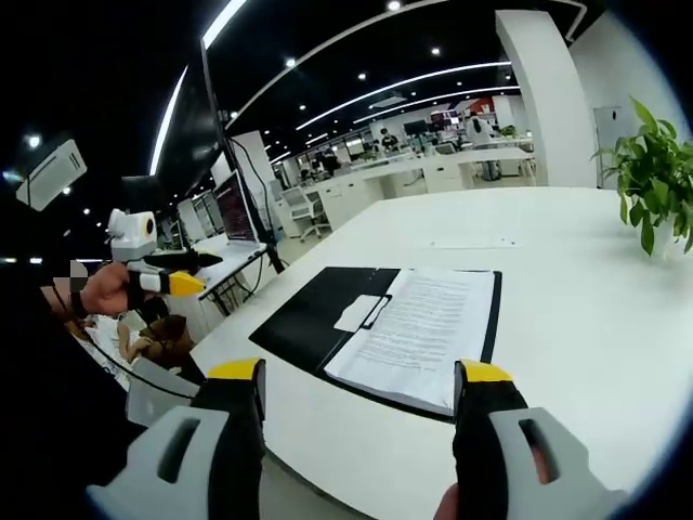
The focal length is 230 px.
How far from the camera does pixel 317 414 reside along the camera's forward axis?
27.2 cm

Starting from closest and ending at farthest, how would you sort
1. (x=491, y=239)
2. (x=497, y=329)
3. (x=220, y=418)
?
1. (x=220, y=418)
2. (x=497, y=329)
3. (x=491, y=239)

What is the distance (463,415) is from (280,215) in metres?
3.899

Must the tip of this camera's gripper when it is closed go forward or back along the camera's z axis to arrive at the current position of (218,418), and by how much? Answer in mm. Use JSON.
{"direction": "back", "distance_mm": 52}

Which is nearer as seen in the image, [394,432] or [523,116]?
[394,432]

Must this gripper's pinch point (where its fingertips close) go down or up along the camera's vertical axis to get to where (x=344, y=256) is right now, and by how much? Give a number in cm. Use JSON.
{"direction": "up", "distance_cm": 9.1}

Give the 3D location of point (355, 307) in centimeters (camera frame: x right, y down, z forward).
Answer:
(0.2, 8.7, 47.1)

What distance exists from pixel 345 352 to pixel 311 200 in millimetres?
3282

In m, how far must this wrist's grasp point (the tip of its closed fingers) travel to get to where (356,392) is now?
0.202

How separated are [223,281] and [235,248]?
0.247 meters

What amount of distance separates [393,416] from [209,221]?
18.856 ft

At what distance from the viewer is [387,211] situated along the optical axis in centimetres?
104.1

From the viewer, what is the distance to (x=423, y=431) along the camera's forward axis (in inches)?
8.15

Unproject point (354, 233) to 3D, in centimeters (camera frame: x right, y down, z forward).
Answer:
(-0.1, -12.6, 89.6)

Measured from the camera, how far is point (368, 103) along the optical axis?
4952mm

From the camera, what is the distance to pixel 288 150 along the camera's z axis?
522.2 cm

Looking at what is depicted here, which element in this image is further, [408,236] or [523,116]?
[523,116]

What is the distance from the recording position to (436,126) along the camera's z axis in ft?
13.672

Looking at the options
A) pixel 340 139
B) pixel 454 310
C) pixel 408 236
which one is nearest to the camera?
pixel 454 310

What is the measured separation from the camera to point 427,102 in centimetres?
493.1

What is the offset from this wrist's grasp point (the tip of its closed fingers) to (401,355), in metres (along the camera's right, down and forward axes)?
(0.063, 0.070, 0.185)

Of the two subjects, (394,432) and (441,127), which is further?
(441,127)

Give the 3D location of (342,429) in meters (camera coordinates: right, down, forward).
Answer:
(-0.016, 0.212, 0.241)

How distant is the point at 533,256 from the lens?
1.324ft

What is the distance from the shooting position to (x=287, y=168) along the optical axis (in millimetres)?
5246

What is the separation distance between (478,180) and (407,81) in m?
2.650

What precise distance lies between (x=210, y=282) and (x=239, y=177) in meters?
0.315
